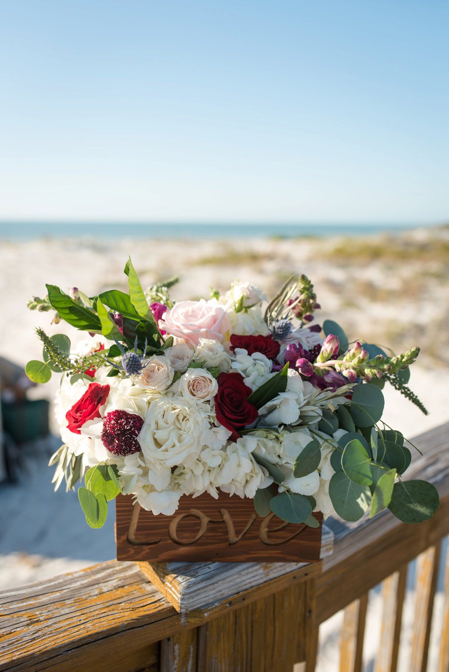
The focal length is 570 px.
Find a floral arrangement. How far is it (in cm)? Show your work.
Position in the image: (224, 404)
Edges: (29, 363), (435, 491)
Size in the image = sqrt((435 - 29)**2 + (491 - 363)**2) = 426 px
True size ~ 48.3 cm
Distance from the camera = focal length * true size / size in the image = 570 * 48.3 / 426 = 64.6 cm
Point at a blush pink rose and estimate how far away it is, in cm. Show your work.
Position in the image: (195, 320)
Edges: (158, 321), (228, 320)
Size in the image = sqrt((228 - 158)**2 + (321 - 320)**2) = 70 px
True size ~ 8.6 cm
Distance from the camera = focal length * true size / size in the image = 570 * 8.6 / 70 = 70.0 cm
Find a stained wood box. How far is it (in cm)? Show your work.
Position in the image: (212, 533)
Edges: (115, 527), (319, 540)
Size in the image = sqrt((319 - 115)**2 + (540 - 527)**2) = 204 px
True size ~ 25.4 cm
Distance from the camera = focal length * true size / size in the image = 570 * 25.4 / 204 = 71.0 cm
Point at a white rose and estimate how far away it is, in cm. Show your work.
Position in the image: (173, 432)
Edges: (147, 465), (195, 403)
Size in the image = sqrt((195 - 147)**2 + (465 - 403)**2) = 78 px
True size ~ 8.6 cm
Distance from the camera = focal length * true size / size in the image = 570 * 8.6 / 78 = 62.8 cm
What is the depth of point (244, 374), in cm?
67.6
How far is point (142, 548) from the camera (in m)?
0.71
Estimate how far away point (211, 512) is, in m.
0.69
